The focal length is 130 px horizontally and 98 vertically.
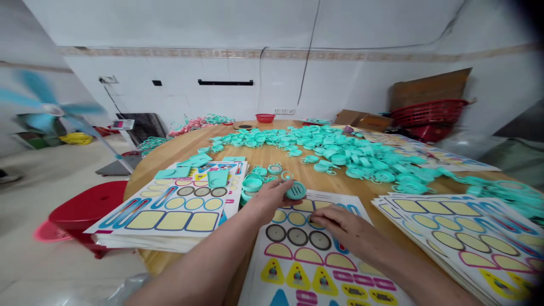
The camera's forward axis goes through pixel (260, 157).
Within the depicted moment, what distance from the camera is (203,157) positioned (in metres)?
0.51

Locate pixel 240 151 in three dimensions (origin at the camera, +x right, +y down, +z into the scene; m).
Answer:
(-0.086, -0.033, 0.586)

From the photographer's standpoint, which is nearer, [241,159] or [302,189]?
[302,189]

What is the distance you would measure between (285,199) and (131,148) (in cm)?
242.4

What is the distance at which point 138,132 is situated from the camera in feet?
5.40

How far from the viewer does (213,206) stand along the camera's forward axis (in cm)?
27.1

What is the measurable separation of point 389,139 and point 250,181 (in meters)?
0.92

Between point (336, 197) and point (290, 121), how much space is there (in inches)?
38.76

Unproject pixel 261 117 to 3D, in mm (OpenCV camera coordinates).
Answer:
(12, -421, 1076)

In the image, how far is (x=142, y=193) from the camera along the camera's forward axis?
304 mm

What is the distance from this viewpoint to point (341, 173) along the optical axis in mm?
433

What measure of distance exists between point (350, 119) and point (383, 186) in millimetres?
1279

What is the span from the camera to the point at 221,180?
345mm

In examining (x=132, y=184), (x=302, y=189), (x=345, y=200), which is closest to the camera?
(x=302, y=189)

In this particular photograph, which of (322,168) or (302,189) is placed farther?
(322,168)

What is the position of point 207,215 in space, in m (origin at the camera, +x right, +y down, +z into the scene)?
(-0.098, 0.148, 0.252)

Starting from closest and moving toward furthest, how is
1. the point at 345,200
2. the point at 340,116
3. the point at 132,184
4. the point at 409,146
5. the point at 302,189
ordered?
the point at 302,189 < the point at 345,200 < the point at 132,184 < the point at 409,146 < the point at 340,116

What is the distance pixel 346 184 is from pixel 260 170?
25.5 cm

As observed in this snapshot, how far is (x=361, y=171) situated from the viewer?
17.08 inches

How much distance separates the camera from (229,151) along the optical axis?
570 mm

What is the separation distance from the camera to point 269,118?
3.604 feet

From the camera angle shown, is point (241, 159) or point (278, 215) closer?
point (278, 215)

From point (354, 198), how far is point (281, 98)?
1.52 m
